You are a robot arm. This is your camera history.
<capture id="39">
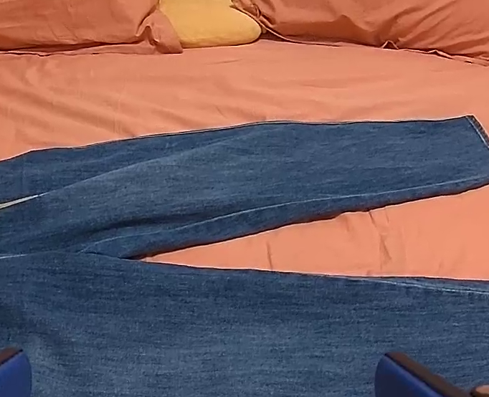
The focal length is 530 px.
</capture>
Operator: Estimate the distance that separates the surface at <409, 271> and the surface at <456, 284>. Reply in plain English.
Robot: About 2.3 inches, straight-line.
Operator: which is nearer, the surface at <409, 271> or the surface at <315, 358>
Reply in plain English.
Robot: Pretty sure it's the surface at <315, 358>.
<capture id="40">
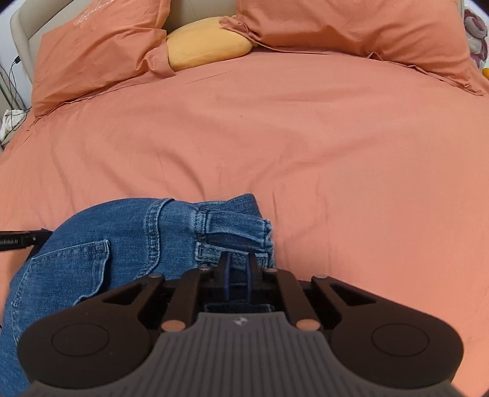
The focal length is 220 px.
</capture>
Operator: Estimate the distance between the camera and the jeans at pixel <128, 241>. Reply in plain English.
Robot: Maybe 5.5 inches.
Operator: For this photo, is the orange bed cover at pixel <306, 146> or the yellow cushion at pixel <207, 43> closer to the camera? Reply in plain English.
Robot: The nearer one is the orange bed cover.
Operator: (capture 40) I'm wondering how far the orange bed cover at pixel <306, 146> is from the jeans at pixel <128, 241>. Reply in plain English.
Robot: It's about 7.4 inches.
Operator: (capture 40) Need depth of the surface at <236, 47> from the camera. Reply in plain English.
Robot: Its depth is about 15.8 inches.
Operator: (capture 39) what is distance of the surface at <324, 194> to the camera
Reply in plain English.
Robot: 26.3 inches from the camera.
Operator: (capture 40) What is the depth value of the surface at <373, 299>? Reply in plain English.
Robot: Roughly 2.5 inches from the viewpoint.
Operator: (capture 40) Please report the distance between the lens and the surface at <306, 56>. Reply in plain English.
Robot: 14.5 inches, roughly.
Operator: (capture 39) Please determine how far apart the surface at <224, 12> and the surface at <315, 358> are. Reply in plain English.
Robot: 32.2 inches or so.
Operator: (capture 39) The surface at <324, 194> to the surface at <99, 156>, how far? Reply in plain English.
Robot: Roughly 11.9 inches in a straight line.
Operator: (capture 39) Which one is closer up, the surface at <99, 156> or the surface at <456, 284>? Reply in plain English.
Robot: The surface at <456, 284> is nearer the lens.
